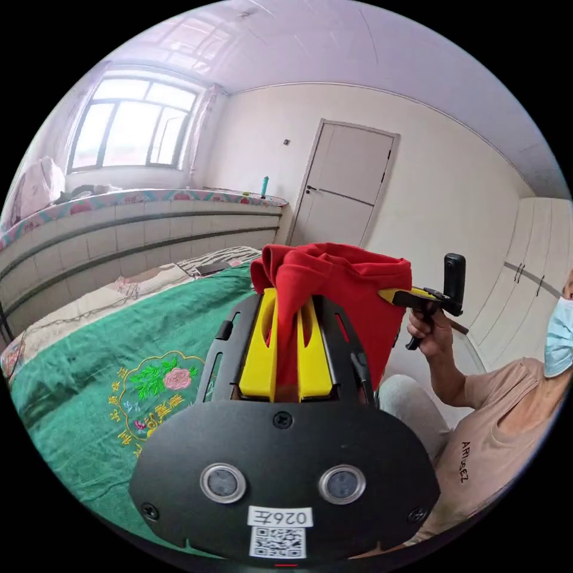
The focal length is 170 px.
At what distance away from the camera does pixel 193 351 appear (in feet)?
1.257

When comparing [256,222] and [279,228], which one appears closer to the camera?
[256,222]

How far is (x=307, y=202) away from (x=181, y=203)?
5.697 feet

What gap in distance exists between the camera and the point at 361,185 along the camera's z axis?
1.857 m

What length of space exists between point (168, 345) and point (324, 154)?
269.0cm

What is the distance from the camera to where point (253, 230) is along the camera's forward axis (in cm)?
209.9

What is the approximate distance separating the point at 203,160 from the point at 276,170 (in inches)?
68.43

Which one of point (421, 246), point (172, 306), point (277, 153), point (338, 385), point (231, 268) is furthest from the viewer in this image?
point (277, 153)

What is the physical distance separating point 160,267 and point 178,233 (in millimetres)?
741

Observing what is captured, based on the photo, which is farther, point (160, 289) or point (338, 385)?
point (160, 289)

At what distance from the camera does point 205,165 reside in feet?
8.651

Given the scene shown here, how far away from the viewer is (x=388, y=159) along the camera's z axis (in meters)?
1.542

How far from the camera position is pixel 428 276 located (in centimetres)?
181.8

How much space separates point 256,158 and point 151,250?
2.360 meters

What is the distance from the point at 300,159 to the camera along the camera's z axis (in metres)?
2.041

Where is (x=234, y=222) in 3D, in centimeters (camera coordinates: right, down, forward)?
(-61.0, -78.5, 175.0)

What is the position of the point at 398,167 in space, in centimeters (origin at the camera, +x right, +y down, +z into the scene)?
(142.5, -161.1, 153.2)

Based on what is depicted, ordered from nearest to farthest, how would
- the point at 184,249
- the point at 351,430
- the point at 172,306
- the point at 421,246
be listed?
1. the point at 351,430
2. the point at 172,306
3. the point at 184,249
4. the point at 421,246

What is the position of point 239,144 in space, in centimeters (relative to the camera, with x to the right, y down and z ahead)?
(-89.7, -269.5, 228.3)

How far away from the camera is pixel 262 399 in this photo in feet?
0.200

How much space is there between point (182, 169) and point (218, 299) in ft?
11.325

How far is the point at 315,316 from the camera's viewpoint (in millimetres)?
98

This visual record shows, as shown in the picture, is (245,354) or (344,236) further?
(344,236)
